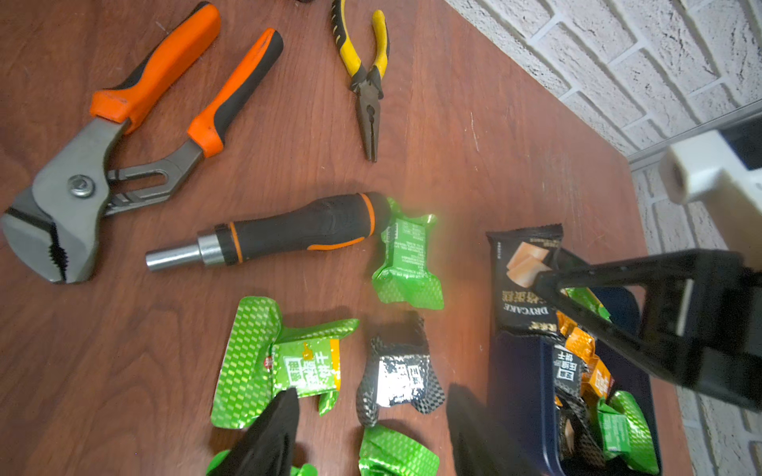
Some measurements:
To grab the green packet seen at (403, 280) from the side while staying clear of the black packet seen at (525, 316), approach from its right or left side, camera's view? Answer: left
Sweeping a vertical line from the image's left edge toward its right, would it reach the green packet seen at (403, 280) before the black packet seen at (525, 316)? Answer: yes
